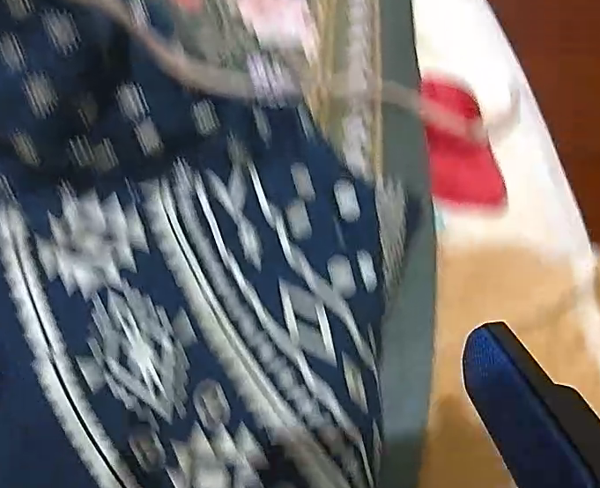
Query: the depth at pixel (474, 160) in centimeters? Digits only.
Result: 29.3
Query: Quick one: depth of pixel (295, 332) in centimeters? Digits only.
Result: 18.1
Query: Estimate depth: pixel (121, 472). Use centimeters. Digits only.
Result: 17.1
Query: Depth reading at pixel (137, 17) in centimeters? Digits only.
Result: 19.9
Query: Pixel (6, 314) and pixel (474, 160): distance in centimeters? Digits only.
Result: 24.8
Query: Distance between pixel (295, 332) and pixel (121, 472) please
Use centimeters. Digits only.
Result: 7.9
Query: Determine the distance from pixel (420, 382) to pixel (137, 17). Use centimeters. Digits only.
Result: 18.1
Query: Looking at this photo, what's the depth of pixel (122, 46) in centimeters? Digits only.
Result: 19.7
